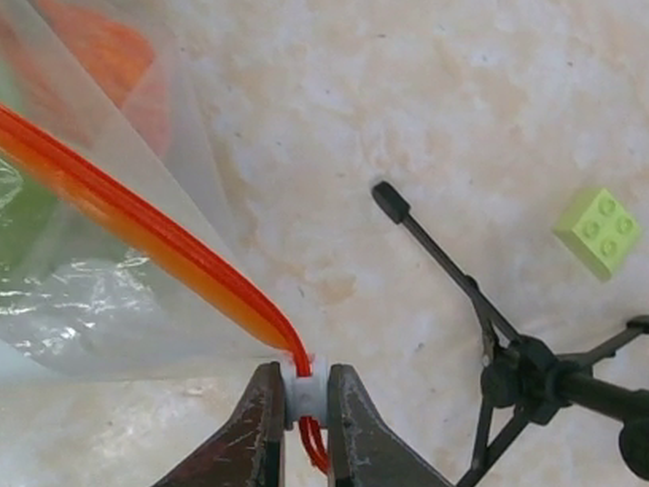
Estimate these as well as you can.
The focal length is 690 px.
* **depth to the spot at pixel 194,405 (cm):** 33
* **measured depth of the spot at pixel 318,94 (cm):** 35
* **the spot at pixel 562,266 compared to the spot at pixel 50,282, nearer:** spot at pixel 50,282
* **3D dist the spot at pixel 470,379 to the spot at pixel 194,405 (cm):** 15
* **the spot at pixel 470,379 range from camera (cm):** 38
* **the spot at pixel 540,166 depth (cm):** 39
